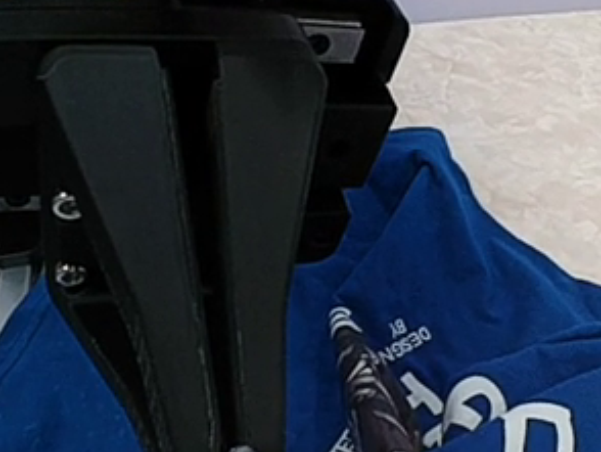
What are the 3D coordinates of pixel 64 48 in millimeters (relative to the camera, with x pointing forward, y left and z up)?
(104, 37, 28)

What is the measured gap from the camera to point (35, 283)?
1.295 feet

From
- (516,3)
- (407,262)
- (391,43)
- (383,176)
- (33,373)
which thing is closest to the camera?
(391,43)

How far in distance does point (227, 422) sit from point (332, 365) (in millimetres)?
244

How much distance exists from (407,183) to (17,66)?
336 millimetres

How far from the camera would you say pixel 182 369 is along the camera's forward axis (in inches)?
3.64

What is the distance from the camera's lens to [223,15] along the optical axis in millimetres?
118

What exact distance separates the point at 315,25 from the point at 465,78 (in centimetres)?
46.5

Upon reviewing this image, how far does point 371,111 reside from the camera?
14.2 centimetres

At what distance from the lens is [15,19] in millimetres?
105

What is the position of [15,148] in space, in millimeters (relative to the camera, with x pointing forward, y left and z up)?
(122, 53, 15)

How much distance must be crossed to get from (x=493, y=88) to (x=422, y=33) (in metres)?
0.12

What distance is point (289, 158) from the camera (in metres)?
0.11

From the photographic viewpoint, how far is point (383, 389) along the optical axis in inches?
9.22

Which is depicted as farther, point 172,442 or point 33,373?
point 33,373

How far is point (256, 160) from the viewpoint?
0.10 meters

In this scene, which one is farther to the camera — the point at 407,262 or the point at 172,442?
the point at 407,262

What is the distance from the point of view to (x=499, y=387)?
0.22 meters

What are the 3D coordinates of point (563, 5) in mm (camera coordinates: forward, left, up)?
(735, -303, 251)

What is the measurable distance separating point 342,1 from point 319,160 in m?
0.03

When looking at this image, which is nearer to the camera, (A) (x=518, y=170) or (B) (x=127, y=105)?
(B) (x=127, y=105)

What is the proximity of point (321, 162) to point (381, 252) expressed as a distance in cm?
22.8

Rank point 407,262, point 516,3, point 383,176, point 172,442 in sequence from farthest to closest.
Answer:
1. point 516,3
2. point 383,176
3. point 407,262
4. point 172,442
